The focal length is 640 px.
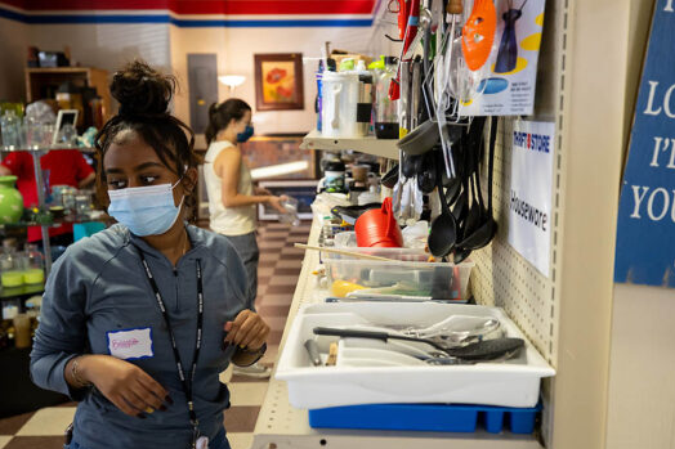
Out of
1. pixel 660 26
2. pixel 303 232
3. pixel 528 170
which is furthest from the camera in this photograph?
pixel 303 232

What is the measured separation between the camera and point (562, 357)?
1.05m

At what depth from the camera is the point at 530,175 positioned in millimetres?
1186

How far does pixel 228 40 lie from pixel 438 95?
9081 millimetres

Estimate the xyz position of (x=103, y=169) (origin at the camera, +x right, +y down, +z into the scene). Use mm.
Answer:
(-562, -133, 1546)

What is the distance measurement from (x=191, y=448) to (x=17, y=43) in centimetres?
889

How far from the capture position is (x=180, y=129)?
1.62m

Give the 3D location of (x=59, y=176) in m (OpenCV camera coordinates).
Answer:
(-1.90, -0.33, 4.42)

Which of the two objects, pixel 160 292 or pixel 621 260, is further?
pixel 160 292

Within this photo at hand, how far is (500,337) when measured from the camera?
1224mm

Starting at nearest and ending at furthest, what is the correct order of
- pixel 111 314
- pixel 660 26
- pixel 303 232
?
1. pixel 660 26
2. pixel 111 314
3. pixel 303 232

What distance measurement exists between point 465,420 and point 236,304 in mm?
712

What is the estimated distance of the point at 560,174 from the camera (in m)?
1.04

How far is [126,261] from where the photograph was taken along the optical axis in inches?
58.2

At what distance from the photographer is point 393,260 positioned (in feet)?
5.74

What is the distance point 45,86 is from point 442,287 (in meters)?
8.34

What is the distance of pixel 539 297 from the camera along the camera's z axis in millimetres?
1164

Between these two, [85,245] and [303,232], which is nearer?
[85,245]

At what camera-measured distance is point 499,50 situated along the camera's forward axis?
1146mm

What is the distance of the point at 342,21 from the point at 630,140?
946cm

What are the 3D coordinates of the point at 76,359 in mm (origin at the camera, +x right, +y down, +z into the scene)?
(-573, 298, 1415)

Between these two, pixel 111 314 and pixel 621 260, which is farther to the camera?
pixel 111 314

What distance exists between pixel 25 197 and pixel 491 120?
3.77 metres
